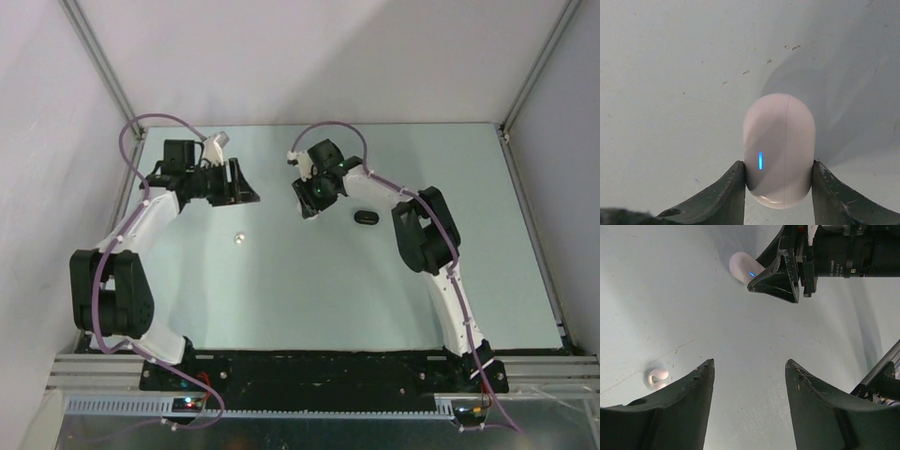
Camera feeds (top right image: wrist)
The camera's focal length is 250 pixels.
Input: the white oval plastic charging case at (778, 137), width
Output: 3.7 centimetres.
Input: I'd like the real length of the white oval plastic charging case at (778, 137), please.
Output: 6.2 centimetres.
Input: depth of the white oval plastic charging case at (778, 137)
Output: 12.4 centimetres.
